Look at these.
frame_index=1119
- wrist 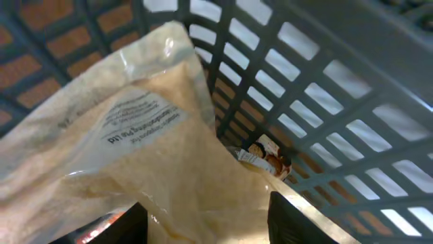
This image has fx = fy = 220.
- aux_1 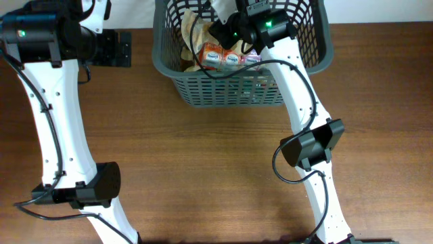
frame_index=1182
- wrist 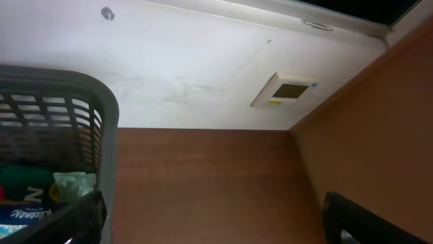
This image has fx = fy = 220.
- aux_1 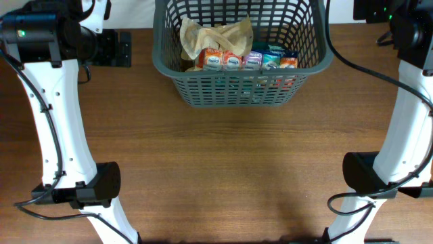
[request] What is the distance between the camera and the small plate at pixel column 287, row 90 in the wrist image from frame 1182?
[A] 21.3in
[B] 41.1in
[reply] A
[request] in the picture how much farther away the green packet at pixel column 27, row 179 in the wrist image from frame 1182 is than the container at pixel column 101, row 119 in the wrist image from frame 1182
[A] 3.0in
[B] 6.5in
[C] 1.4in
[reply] A
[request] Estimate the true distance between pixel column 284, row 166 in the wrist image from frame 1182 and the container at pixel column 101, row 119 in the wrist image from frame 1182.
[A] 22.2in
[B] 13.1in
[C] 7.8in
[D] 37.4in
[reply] A
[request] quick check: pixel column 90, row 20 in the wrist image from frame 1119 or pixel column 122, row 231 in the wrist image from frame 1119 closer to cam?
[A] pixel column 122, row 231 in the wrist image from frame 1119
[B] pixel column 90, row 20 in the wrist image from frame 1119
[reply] A
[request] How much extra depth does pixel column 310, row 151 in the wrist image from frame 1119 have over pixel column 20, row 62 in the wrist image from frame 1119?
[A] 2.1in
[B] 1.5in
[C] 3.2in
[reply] A
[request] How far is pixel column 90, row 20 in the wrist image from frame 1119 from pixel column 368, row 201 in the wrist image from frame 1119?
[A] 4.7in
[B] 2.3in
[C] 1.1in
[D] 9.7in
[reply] D
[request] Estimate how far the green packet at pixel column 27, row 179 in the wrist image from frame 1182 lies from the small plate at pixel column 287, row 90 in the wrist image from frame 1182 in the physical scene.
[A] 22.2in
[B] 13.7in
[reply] A
